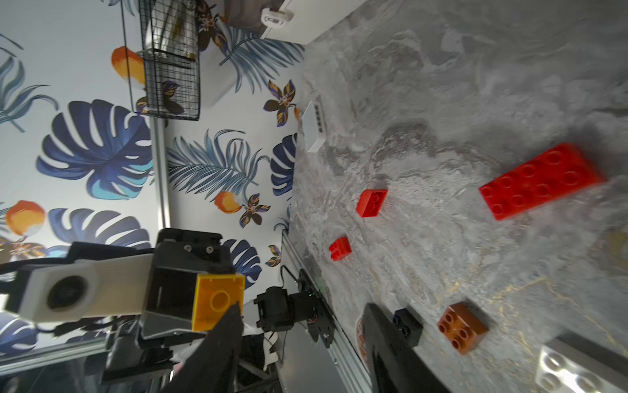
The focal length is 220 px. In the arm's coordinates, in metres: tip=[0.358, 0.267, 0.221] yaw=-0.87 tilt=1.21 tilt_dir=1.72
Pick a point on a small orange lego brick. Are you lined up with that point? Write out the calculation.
Small orange lego brick: at (461, 326)
Where the gripper would land if it went straight down: (545, 265)
Error right in the picture ≈ -0.058 m
Error up in the picture ≈ -0.070 m
Picture right, in the arm's axes = (cos(yaw), sin(yaw)) = (cos(-0.87), sin(-0.87)) = (0.645, -0.764)
Picture up, in the arm's axes = (-sin(yaw), cos(yaw)) = (0.764, 0.645)
Move = error right · picture right + error up · picture up = -0.058 · (0.645, -0.764) + (-0.070) · (0.764, 0.645) = (-0.091, -0.001) m
Target = tip + move = (0.358, 0.267) + (-0.091, -0.001) = (0.267, 0.266) m
Length of the move = √((-0.091)² + (-0.001)²) = 0.091 m
Lined up (within 0.02 m)? 0.091 ≥ 0.02, so no
